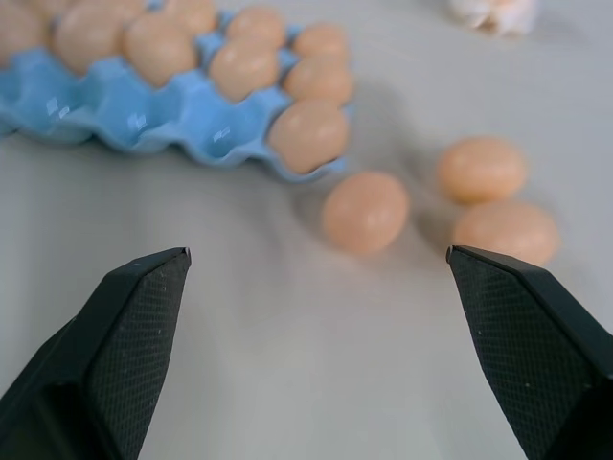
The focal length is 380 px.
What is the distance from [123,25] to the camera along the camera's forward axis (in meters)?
0.24

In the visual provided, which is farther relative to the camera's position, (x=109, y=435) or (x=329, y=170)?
(x=329, y=170)

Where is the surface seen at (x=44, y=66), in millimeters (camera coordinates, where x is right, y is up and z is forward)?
(-148, 93, 216)

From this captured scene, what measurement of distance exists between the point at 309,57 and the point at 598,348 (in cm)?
22.8

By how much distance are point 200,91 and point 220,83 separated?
1.4cm

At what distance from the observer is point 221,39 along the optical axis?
0.25 metres

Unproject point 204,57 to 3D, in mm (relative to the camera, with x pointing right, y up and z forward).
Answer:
(-62, 110, 244)

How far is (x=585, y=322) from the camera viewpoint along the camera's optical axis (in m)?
0.06

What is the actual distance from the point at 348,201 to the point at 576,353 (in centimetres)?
13.1

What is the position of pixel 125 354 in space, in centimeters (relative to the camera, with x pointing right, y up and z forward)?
(-3.0, -2.2, 6.5)

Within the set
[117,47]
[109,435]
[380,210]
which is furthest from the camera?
[117,47]

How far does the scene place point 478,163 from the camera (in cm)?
20.9

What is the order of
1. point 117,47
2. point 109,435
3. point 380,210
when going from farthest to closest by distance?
1. point 117,47
2. point 380,210
3. point 109,435

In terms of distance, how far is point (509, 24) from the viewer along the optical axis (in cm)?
39.1

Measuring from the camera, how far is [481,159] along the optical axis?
208 mm

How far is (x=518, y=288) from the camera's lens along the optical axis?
0.236 ft

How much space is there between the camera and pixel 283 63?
0.25m

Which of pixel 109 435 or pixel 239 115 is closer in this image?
pixel 109 435

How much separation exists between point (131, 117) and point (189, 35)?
7.9 cm

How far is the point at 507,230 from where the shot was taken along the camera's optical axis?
18.2cm

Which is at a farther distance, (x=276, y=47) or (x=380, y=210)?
(x=276, y=47)

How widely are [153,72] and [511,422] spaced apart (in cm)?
23.8
